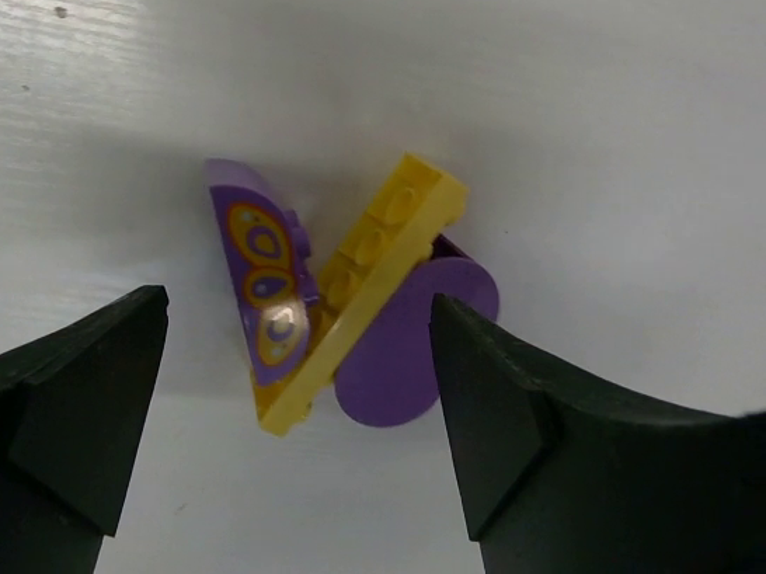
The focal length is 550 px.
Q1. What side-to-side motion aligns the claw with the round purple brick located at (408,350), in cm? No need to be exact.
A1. 3 cm right

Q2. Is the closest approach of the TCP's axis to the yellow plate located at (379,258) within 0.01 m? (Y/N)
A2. N

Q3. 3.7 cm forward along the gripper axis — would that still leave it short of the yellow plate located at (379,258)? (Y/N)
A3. N

